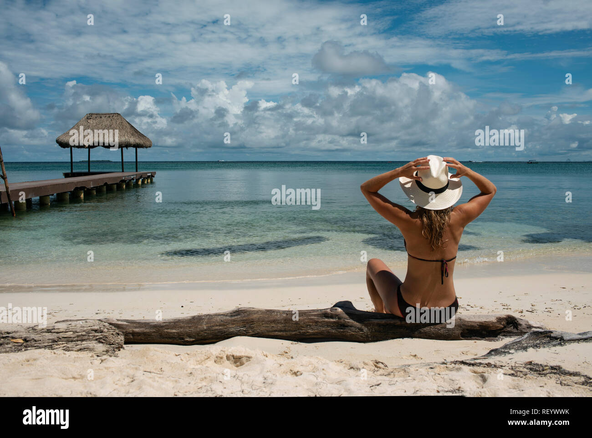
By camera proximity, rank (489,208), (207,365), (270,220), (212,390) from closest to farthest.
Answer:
(212,390), (207,365), (270,220), (489,208)

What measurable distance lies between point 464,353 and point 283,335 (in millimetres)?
1587

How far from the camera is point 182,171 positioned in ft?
240

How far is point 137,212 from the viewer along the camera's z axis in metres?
16.7

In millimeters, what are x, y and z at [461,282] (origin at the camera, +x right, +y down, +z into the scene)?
(2697, 1034, 6555)

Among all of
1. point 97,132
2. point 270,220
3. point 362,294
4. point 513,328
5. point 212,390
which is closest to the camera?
point 212,390

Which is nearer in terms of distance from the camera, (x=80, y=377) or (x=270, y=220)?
(x=80, y=377)

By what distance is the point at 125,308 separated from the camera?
17.3ft

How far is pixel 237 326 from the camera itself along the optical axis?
3.72 m

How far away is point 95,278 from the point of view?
7.30 m

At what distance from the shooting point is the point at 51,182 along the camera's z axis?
20.0m

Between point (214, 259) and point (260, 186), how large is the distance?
25.5 m

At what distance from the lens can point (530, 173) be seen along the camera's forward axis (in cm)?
6356

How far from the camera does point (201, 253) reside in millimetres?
9289

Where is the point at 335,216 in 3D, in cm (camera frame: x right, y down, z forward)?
(152, -11, 1548)

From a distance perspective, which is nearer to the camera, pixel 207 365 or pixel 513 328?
pixel 207 365

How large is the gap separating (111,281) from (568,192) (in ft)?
90.0

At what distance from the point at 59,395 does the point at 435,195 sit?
2960 millimetres

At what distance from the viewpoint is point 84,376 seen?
9.00ft

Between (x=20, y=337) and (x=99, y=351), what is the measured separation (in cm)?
64

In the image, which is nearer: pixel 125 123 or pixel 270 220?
pixel 270 220

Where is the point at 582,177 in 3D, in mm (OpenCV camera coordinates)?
(36080, -5273, 50500)

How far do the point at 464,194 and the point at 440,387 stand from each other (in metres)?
24.0
